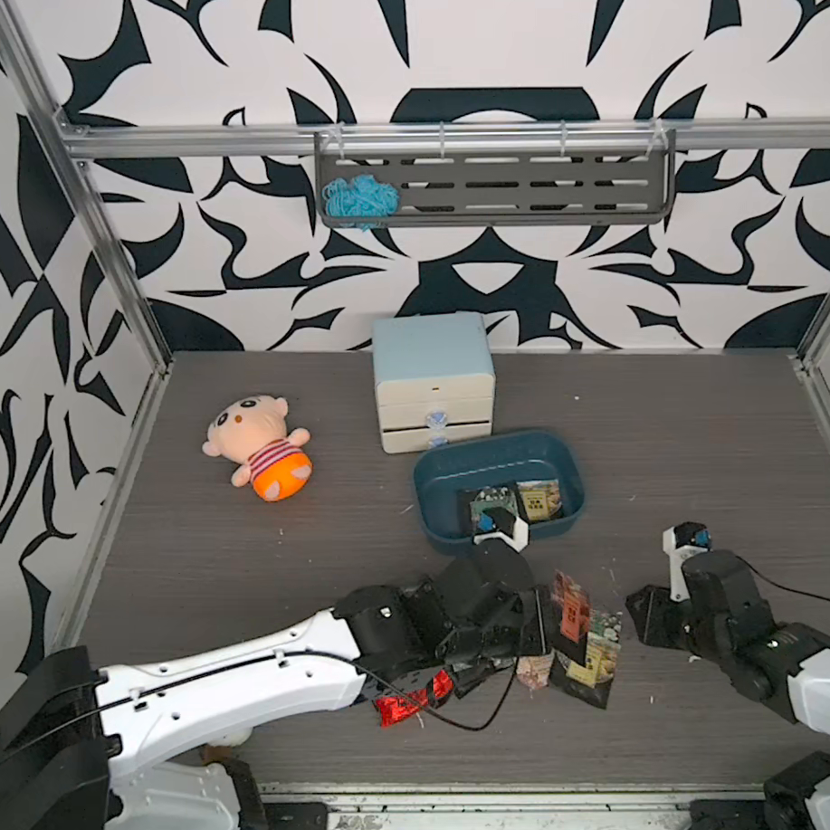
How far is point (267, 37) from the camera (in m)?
0.855
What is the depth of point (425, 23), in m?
0.840
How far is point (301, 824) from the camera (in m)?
0.759
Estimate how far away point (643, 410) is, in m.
1.201
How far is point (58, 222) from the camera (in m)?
0.996
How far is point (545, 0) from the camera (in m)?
0.821
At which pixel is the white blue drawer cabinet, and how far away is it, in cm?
(435, 374), 98.6 cm
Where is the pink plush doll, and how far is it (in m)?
(254, 434), 1.020 m
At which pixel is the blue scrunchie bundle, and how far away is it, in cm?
(366, 195), 92.5 cm
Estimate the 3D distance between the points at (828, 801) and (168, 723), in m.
0.576
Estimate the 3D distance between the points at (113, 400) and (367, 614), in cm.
78.0
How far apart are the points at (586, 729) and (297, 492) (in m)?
0.509
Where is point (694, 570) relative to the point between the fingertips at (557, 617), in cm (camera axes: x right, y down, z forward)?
13.0, -6.4, -5.7
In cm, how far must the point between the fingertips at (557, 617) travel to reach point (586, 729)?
18.7
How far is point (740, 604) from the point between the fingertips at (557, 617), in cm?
18.9
